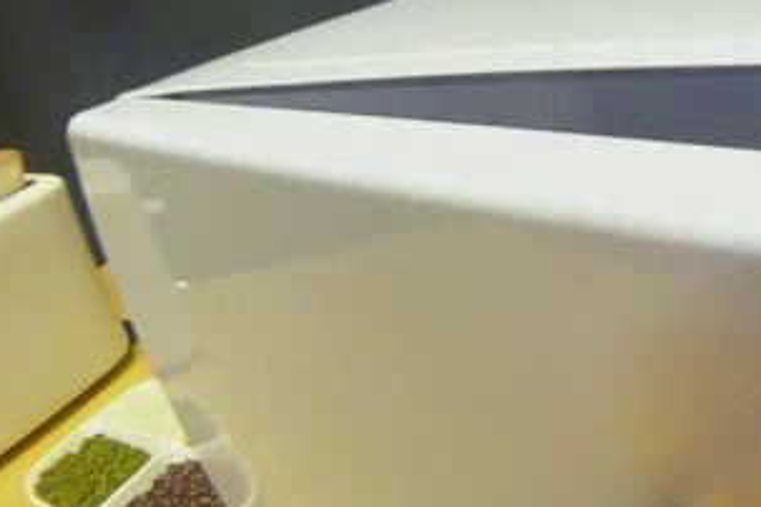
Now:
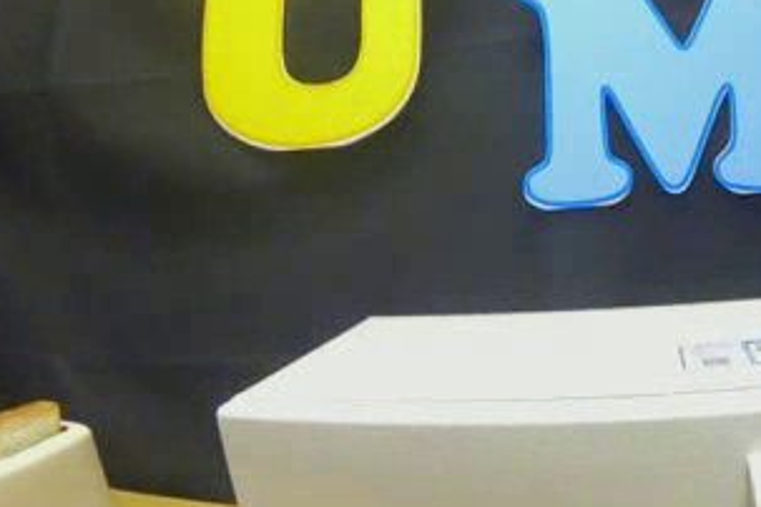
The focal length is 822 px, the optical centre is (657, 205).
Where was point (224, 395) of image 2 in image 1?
hidden
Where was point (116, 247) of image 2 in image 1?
out of view
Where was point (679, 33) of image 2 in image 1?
out of view
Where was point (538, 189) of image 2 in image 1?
out of view
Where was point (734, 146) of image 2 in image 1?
out of view
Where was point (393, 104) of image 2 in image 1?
out of view
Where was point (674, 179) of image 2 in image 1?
out of view
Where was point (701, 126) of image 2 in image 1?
out of view
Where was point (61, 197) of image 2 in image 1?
out of view
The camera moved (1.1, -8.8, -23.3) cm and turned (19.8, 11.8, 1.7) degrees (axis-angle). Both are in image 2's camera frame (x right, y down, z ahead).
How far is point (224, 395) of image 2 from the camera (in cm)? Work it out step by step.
Same point in image 1: hidden, so can't triangulate
Depth ≈ 83.6 cm
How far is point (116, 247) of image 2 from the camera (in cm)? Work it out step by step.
Same point in image 1: out of view, so can't triangulate
Depth ≈ 82.6 cm
